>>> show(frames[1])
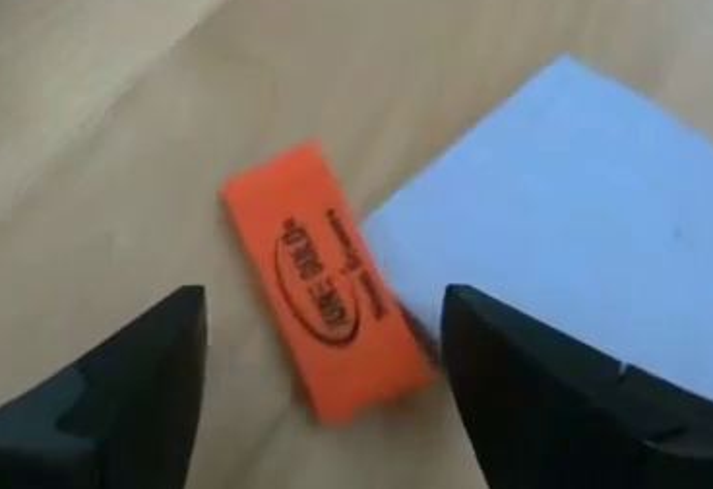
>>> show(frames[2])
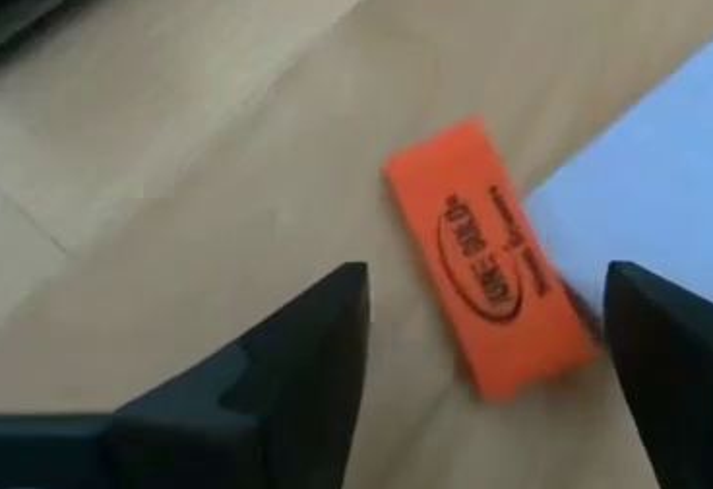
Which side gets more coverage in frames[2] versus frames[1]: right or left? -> Left
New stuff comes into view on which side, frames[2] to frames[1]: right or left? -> Right
